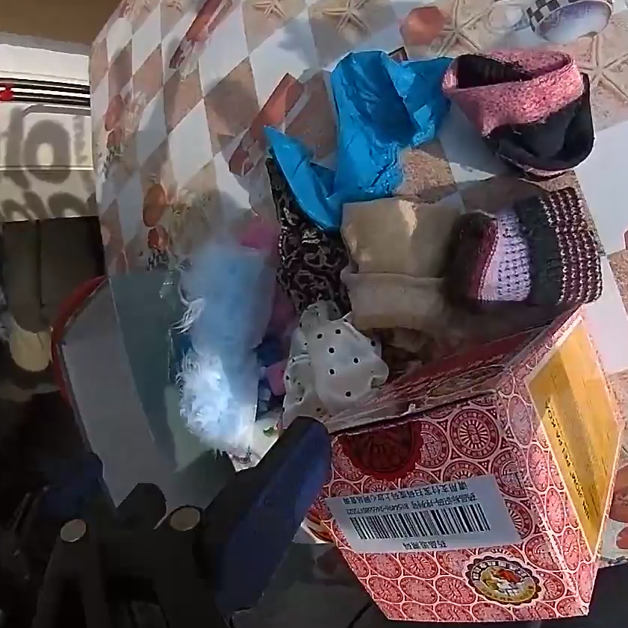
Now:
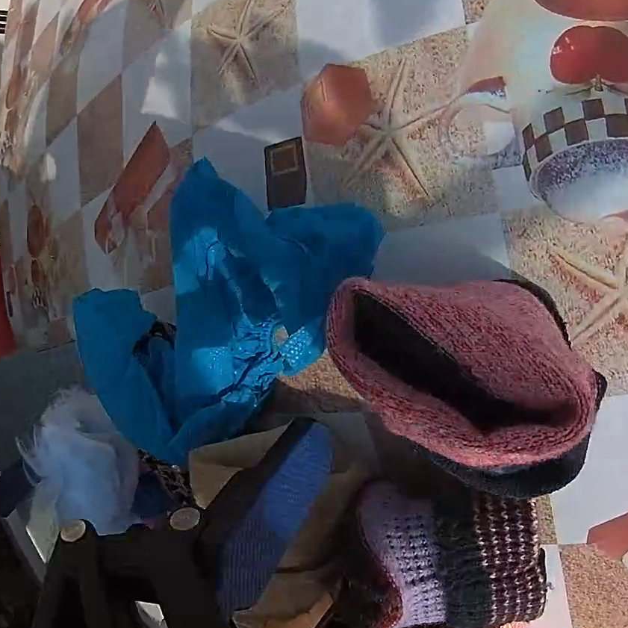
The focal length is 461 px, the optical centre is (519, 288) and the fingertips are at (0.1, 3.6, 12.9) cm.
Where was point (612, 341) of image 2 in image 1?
[599, 96]
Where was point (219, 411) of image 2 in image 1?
[362, 193]
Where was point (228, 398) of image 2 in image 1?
[367, 190]
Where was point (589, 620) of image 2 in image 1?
out of view
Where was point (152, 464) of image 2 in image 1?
[291, 272]
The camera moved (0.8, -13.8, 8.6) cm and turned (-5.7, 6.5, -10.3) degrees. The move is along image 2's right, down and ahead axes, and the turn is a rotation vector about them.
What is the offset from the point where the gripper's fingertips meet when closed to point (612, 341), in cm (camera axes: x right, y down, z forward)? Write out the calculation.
Match in image 1: (599, 96)
Lens distortion: too large to triangulate
Estimated depth ~ 14.3 cm
Right of the camera = (x - centre x) * depth / focal length = (612 - 519) * 14.3 / 461 = 2.9 cm
Down from the camera = (y - centre y) * depth / focal length = (341 - 288) * 14.3 / 461 = 1.6 cm
Offset = (right, down, depth) - fingertips = (2.9, 1.6, 14.3) - (0.1, 3.6, 12.9) = (2.8, -2.0, 1.4) cm
Would closing now pinch that exact spot? no
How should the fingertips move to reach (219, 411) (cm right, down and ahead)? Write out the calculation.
Match in image 1: (362, 193)
Lens distortion: too large to triangulate
Estimated depth ~ 13.5 cm
Right of the camera ~ -10.7 cm
Down from the camera ~ 4.4 cm
Offset = (right, down, depth) - fingertips = (-10.7, 4.4, 13.5) - (0.1, 3.6, 12.9) = (-10.8, 0.8, 0.6) cm
Would closing now pinch that exact spot? no
